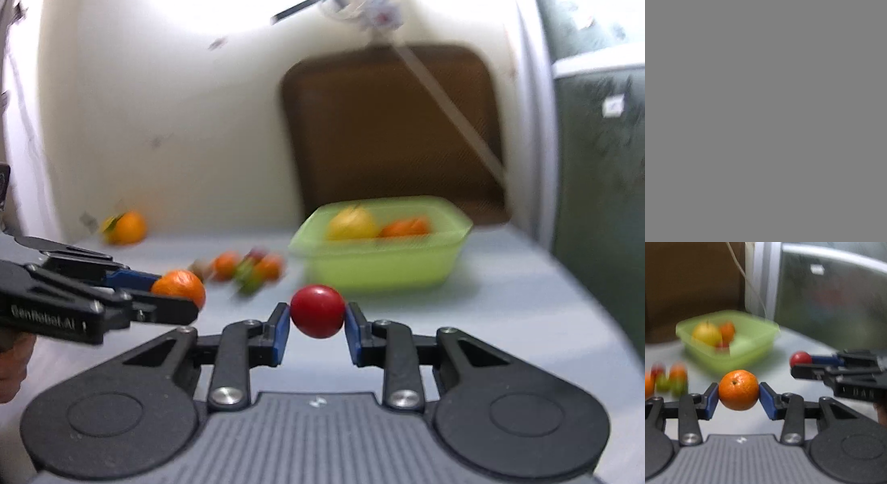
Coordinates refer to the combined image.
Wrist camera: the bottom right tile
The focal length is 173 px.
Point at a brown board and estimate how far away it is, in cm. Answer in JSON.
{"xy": [688, 279], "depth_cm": 43.4}
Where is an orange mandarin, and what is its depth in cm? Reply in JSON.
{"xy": [738, 390], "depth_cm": 12.4}
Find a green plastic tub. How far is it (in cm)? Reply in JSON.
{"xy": [760, 347], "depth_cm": 31.5}
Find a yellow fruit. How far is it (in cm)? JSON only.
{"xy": [706, 333], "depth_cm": 32.8}
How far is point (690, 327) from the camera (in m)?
0.37
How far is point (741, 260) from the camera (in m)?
0.53
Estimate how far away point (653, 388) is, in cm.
23.0
